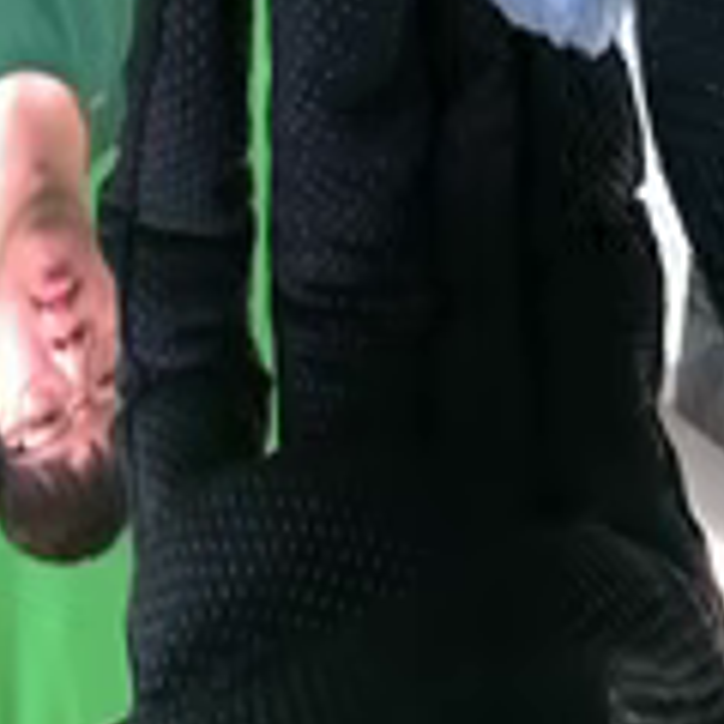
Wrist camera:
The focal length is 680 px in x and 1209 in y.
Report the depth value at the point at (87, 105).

87.7 cm from the camera.

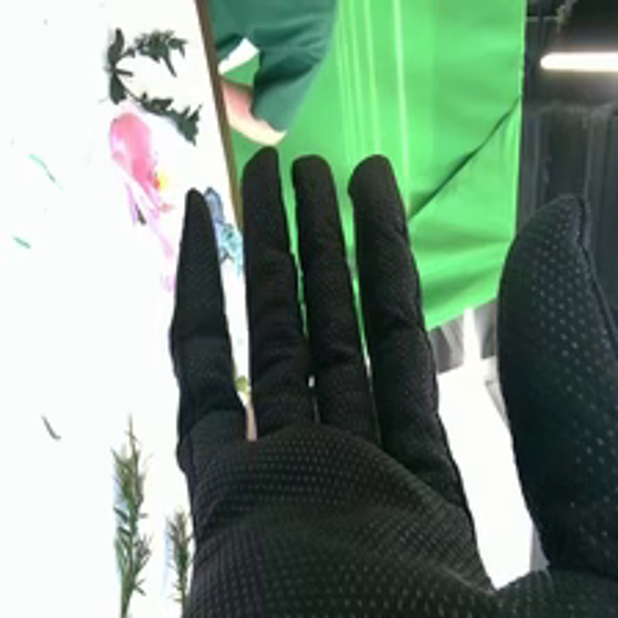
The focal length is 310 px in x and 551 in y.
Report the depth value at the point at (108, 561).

17.1 cm from the camera.

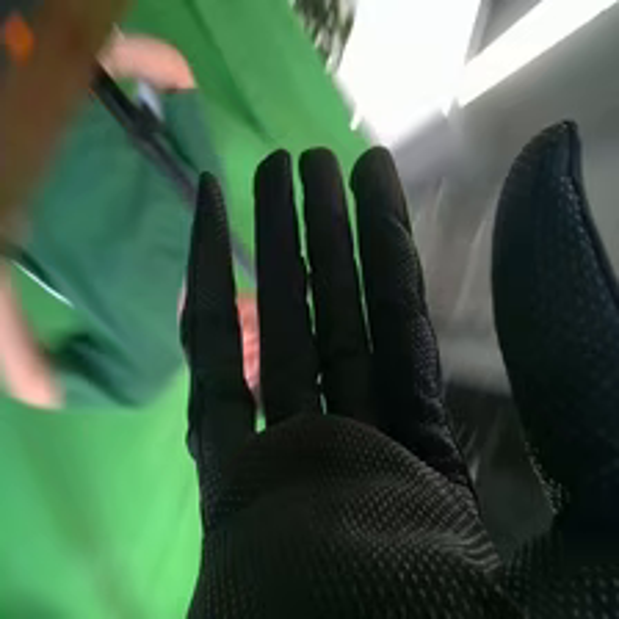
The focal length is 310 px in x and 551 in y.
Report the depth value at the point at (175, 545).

138.4 cm from the camera.

